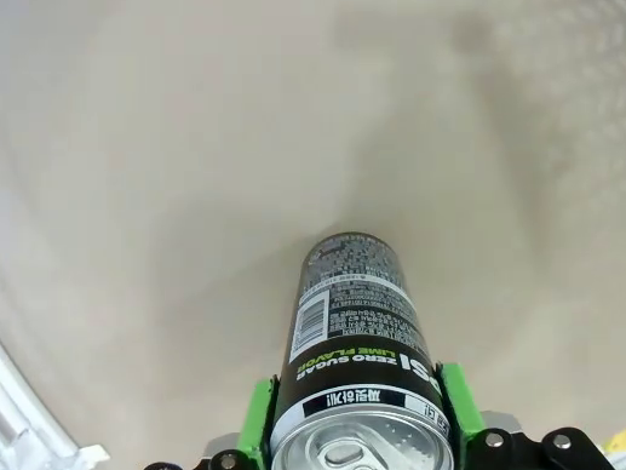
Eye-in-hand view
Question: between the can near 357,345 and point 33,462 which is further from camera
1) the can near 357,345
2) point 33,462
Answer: 2

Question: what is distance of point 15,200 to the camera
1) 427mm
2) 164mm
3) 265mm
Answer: 3

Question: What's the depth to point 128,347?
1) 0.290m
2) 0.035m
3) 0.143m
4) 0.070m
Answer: 1

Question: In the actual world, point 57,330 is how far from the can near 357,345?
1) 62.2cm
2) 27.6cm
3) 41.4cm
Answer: 2

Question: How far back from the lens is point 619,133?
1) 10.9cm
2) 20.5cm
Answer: 2

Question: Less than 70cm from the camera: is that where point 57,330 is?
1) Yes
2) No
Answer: 1

